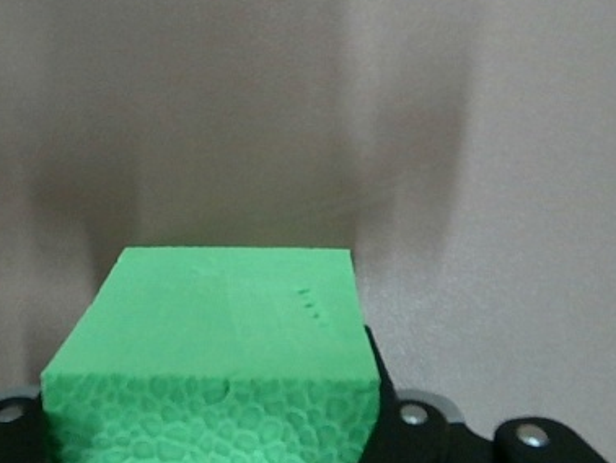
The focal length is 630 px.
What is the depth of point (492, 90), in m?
0.154
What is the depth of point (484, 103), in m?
0.155
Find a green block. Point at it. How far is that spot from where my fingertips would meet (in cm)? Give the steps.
Where the fingertips would meet: pixel (229, 378), depth ≈ 16.4 cm
Green block: pixel (211, 393), depth ≈ 10.5 cm
Forward = object depth − fingertip depth = 10.5 − 16.4 = -5.9 cm
Right of the fingertips ≈ 0.1 cm
Down from the fingertips ≈ -2.0 cm
Straight-line distance = √(forward² + right² + down²) = √((-5.9)² + 0.1² + (-2.0)²) = 6.2 cm
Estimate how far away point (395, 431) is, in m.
0.107
